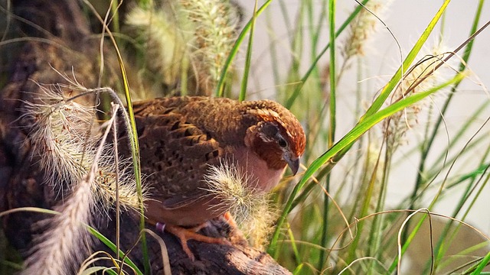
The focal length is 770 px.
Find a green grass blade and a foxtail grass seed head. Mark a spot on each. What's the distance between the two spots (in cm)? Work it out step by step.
Green grass blade: pixel (349, 142), depth ≈ 54.1 cm
Foxtail grass seed head: pixel (75, 147), depth ≈ 54.1 cm
Offset across the image ≈ 19.3 cm
Depth offset = 54.1 − 54.1 = 0.0 cm
Straight-line distance = √(offset across the image² + depth offset²) = √(19.3² + 0.0²) = 19.3 cm
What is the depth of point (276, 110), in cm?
58.3
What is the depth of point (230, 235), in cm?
65.8
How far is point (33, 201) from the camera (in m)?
0.688
